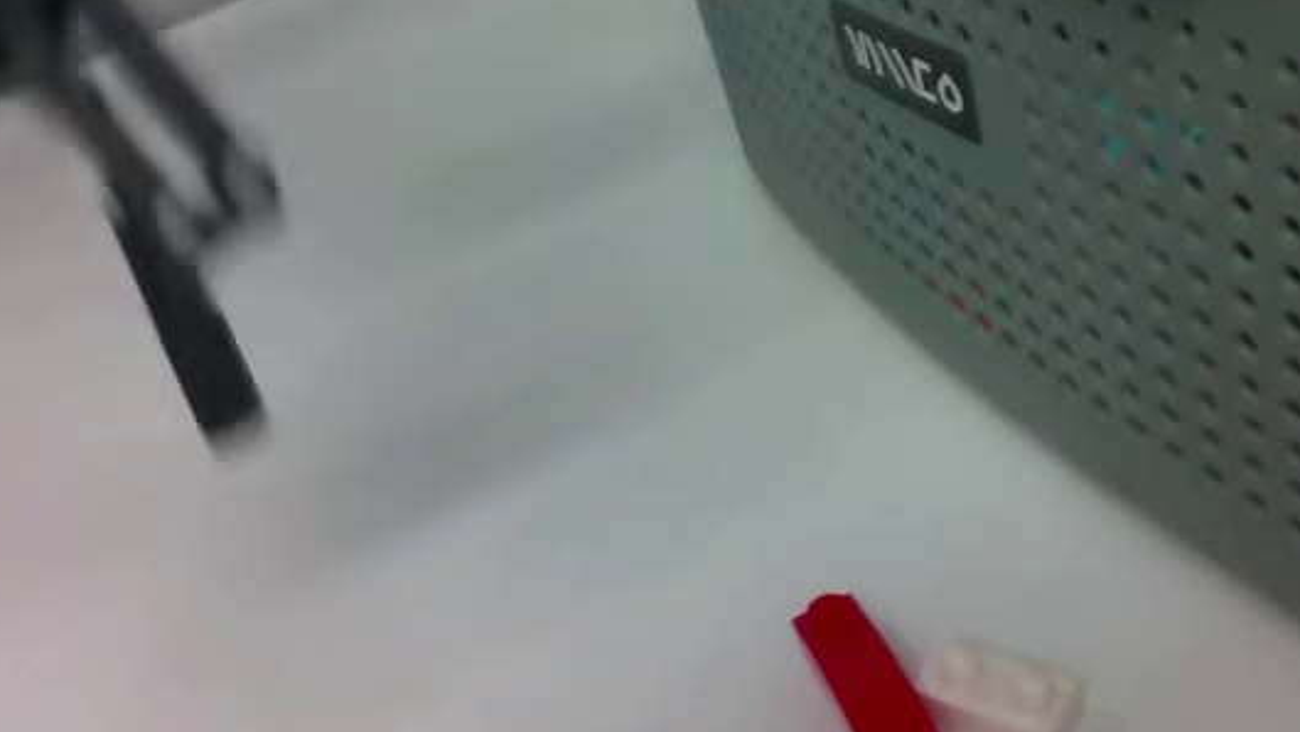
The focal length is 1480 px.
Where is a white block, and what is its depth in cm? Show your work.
Pixel: (1016, 698)
Opposite edges: (928, 666), (1075, 722)
Size in pixels = sqrt((1075 - 928)^2 + (722 - 666)^2) = 157 px
Physical size ≈ 3.2 cm
Distance = focal length * physical size / size in pixels = 1480 * 3.2 / 157 = 30.2 cm
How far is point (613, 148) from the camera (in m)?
0.54
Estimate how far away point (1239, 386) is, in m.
0.28
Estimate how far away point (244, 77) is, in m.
0.67
